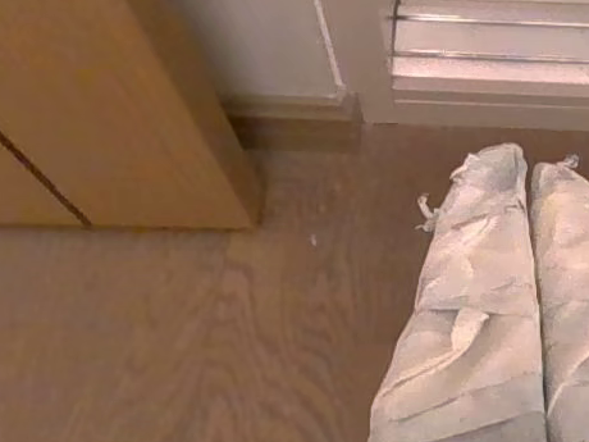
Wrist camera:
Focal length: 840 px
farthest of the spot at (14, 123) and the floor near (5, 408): floor near (5, 408)
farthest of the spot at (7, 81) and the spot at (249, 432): spot at (249, 432)
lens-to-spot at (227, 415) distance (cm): 75.5
